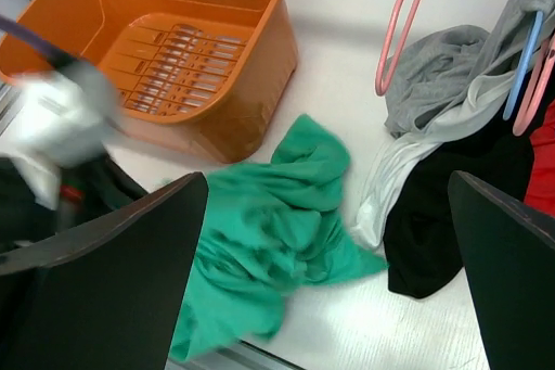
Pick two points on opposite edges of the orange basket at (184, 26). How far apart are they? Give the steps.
True size ≈ 39.6 cm
Edge pixels: (30, 3), (293, 71)
Size in pixels = sqrt((293 - 30)^2 + (71 - 3)^2) = 272 px
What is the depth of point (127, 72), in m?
0.714
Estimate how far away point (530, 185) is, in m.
0.481
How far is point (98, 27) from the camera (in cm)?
71.5
